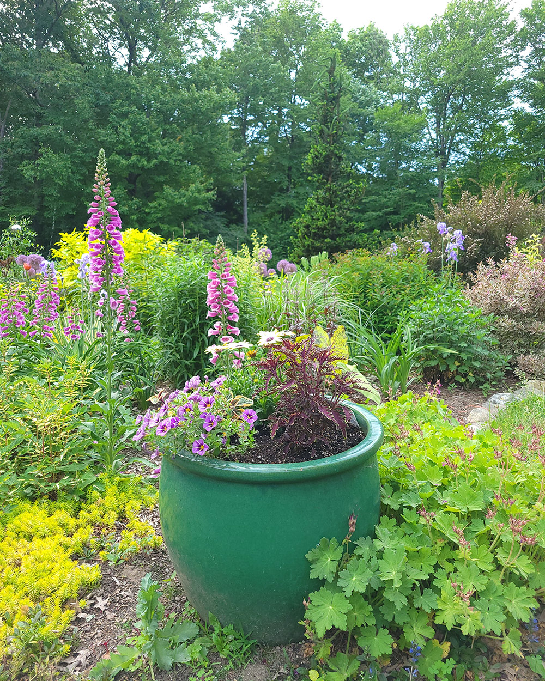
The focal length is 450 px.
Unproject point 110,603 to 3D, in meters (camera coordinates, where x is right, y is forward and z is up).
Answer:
(-0.65, 1.80, -1.06)

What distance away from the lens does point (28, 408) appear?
2473 mm

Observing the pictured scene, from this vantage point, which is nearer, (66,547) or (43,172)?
(66,547)

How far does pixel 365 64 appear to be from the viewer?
2434 centimetres

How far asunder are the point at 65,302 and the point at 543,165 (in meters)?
20.6

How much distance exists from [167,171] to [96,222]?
16385mm

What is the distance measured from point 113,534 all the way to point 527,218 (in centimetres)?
867

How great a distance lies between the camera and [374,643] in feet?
4.41

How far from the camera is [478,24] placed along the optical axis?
68.1ft

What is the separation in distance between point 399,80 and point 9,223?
1862 cm

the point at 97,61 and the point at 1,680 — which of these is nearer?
the point at 1,680

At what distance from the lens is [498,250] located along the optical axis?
802 cm

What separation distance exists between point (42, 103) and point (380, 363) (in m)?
17.9

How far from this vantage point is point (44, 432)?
238 centimetres

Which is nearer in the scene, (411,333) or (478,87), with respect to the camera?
(411,333)

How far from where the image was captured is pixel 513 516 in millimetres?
1503

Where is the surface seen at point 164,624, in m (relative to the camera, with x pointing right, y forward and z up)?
(-0.39, 1.64, -1.04)

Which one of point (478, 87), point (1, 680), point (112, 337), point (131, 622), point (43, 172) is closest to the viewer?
point (1, 680)

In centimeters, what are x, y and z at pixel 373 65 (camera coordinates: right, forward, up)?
(552, 2442, 1501)

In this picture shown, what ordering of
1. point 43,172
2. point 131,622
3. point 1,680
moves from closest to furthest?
point 1,680 → point 131,622 → point 43,172

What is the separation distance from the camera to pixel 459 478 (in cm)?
173

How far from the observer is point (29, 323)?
365 centimetres

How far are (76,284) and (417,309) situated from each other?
3571 millimetres
